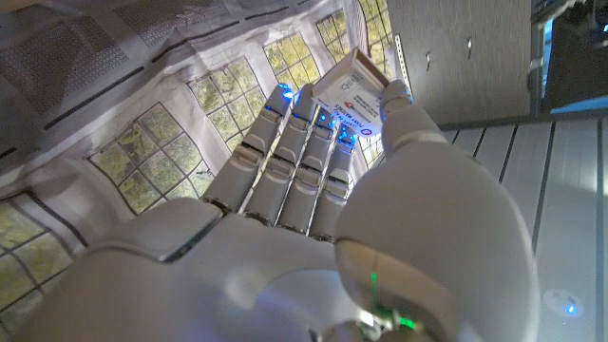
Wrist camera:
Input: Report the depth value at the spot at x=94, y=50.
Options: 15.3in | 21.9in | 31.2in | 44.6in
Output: 15.3in
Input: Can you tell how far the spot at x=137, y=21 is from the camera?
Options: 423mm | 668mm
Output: 423mm
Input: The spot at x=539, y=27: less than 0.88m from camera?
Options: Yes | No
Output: No
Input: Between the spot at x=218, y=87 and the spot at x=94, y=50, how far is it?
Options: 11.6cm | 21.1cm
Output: 21.1cm
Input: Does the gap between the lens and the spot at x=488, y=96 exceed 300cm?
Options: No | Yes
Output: No
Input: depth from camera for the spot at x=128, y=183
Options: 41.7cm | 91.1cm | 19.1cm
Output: 41.7cm
